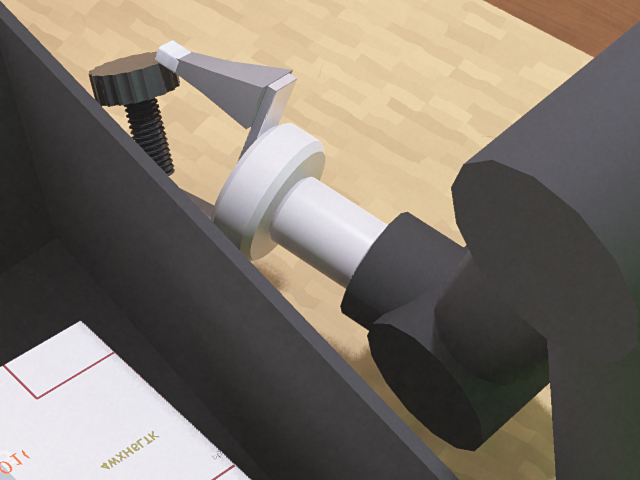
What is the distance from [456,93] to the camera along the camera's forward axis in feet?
3.33

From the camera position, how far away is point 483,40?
3.412 feet

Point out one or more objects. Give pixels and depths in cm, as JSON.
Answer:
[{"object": "bolt", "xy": [138, 97], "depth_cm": 83.6}]

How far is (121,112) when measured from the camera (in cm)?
101.2

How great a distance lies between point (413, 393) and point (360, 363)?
0.337 ft

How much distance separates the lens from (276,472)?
84.7 centimetres

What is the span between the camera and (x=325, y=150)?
0.99 meters

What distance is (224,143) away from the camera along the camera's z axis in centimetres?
99.7

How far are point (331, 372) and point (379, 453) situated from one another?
0.142ft

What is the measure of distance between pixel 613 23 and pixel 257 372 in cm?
141.9

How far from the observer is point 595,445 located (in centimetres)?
60.4

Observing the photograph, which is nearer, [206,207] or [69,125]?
[69,125]

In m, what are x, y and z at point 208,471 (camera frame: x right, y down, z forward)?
(-0.052, 0.107, 0.718)

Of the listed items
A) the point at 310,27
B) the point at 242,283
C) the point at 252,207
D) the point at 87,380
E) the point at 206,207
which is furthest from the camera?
the point at 310,27

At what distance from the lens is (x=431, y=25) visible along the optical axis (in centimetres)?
104.8

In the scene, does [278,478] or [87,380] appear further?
[278,478]

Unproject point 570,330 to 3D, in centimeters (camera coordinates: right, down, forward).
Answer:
(8.5, 3.1, 52.8)

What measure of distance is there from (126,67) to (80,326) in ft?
0.51
